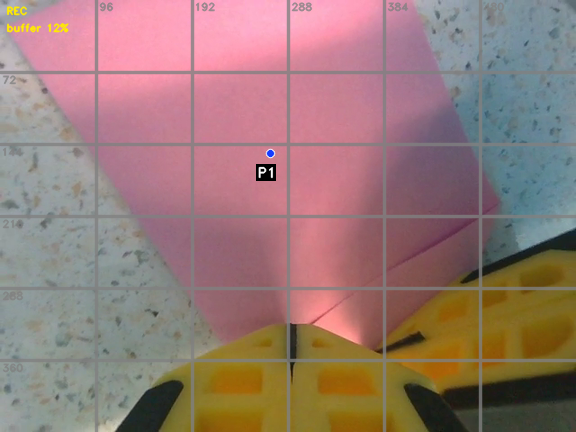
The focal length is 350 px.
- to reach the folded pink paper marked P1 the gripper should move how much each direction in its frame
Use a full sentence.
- The three-part move needed to put the fingertips on the folded pink paper marked P1 is 0.3 inches to the left, 1.8 inches up and 1.0 inches forward.
